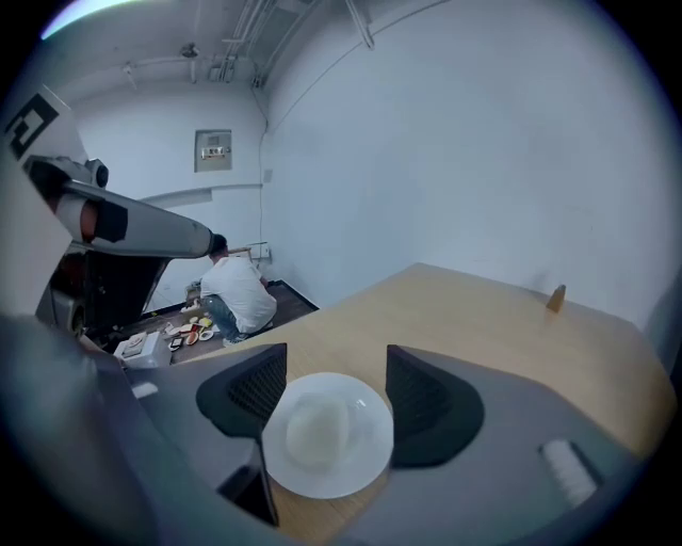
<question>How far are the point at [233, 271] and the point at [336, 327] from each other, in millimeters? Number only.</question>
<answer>1043</answer>
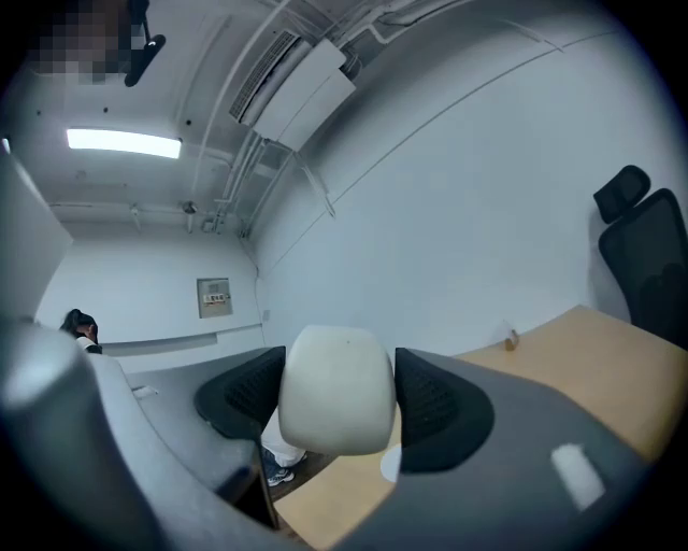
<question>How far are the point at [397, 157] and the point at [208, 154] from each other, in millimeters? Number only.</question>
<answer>1809</answer>
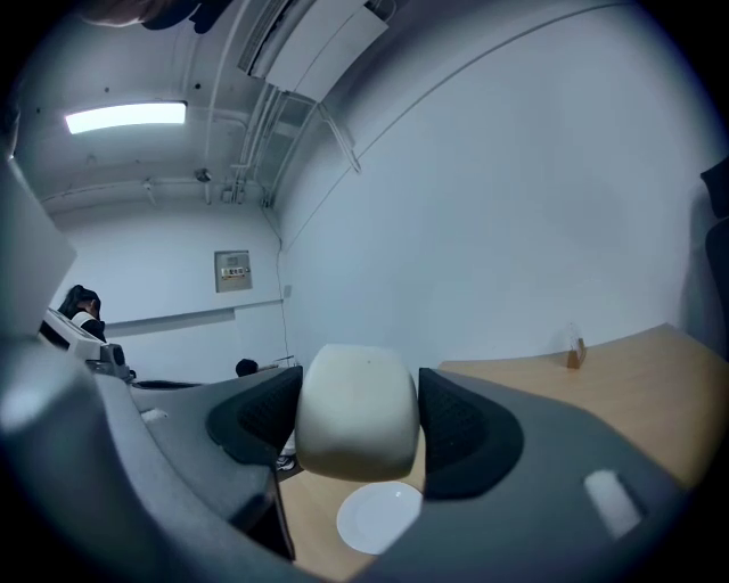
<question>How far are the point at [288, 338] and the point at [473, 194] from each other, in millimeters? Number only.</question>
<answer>2318</answer>
